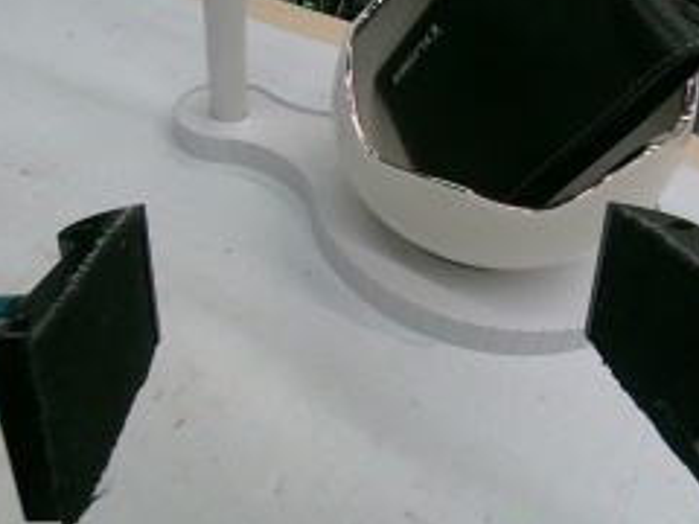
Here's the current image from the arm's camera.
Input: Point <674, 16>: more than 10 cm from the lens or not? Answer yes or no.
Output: Yes
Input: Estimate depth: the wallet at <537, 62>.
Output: 22.1 cm
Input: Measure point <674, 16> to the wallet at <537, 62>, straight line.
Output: 4.3 cm
